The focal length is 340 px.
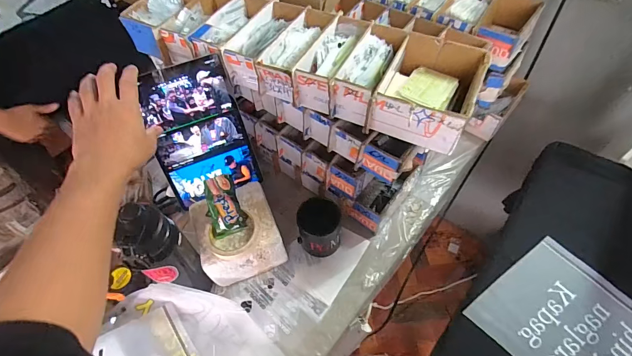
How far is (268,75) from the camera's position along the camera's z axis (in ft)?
1.755

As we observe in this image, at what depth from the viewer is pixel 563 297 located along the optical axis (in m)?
0.486

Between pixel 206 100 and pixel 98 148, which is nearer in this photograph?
pixel 98 148

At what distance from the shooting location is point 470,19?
700 millimetres

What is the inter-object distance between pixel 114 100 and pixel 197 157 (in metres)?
0.205

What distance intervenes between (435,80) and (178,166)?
0.459m

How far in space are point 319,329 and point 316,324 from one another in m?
0.010

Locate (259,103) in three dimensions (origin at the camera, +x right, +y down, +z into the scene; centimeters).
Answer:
(-11.3, -14.8, 66.9)

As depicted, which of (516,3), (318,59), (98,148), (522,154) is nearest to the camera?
(98,148)

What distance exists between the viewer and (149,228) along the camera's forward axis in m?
0.448

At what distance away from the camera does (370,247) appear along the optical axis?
0.675 m

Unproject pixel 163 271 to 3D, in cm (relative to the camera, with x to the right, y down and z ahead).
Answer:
(-22.7, 13.8, 49.6)

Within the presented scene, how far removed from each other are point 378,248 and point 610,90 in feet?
2.116

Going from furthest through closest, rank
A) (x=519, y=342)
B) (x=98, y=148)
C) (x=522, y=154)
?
1. (x=522, y=154)
2. (x=519, y=342)
3. (x=98, y=148)

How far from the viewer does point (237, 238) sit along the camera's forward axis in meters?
0.583

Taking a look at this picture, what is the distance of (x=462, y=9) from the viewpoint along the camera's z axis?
725 mm

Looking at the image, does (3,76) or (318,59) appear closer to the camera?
(318,59)

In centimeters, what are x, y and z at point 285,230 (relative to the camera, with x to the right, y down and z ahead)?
(-6.5, 10.8, 70.2)

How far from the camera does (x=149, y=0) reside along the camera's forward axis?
2.142ft

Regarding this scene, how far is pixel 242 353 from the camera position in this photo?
57.1 centimetres

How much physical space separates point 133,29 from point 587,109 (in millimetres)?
1023

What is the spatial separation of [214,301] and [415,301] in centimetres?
88.6
